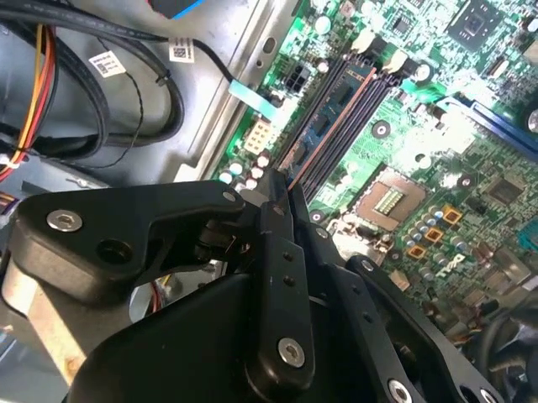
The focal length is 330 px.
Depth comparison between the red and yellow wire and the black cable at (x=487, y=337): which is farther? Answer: The black cable
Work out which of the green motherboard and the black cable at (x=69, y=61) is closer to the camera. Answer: The black cable
